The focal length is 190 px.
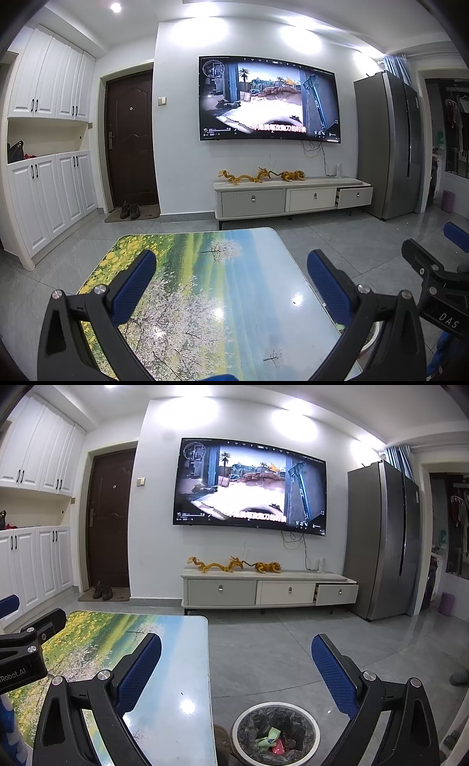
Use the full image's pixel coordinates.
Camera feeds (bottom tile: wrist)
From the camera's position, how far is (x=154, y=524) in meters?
1.639

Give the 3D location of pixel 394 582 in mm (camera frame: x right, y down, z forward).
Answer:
(1750, 50, 1525)

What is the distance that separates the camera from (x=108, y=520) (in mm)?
2082

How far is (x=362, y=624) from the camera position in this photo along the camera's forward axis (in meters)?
1.579

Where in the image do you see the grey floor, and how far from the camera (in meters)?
(278, 649), 1.218 meters

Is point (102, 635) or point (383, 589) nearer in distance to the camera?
point (102, 635)

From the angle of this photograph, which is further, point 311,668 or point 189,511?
point 189,511

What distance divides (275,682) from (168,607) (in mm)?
1303

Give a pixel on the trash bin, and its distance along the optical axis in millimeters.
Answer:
[275, 735], 403 millimeters

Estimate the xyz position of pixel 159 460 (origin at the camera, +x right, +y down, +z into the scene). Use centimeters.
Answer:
(-73.5, -112.2, 149.4)

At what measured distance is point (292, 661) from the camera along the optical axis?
1.083 metres

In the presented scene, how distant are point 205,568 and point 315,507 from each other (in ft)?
4.205

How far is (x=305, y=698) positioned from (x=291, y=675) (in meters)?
0.200

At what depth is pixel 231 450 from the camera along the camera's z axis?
4.980ft

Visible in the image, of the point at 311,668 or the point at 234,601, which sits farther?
the point at 234,601

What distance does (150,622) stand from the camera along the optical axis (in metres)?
0.572

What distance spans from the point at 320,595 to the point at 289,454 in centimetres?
146.9

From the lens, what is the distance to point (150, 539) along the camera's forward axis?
166.9cm

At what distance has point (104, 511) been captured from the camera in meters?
2.049
